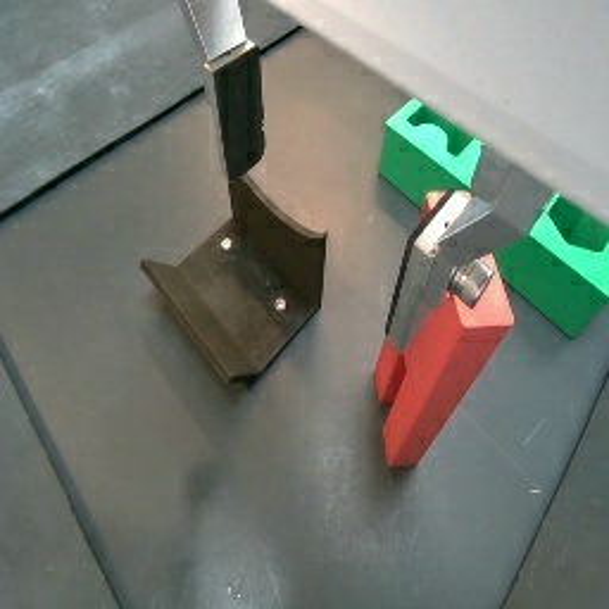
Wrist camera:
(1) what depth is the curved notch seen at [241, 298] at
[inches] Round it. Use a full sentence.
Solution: The range from the camera to the curved notch seen at [241, 298] is 13 in.
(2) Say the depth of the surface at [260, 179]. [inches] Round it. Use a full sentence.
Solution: The camera sees the surface at [260, 179] at a depth of 16 in.
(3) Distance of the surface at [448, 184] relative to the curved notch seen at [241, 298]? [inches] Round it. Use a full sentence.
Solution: distance from the curved notch seen at [241, 298] to the surface at [448, 184] is roughly 8 in
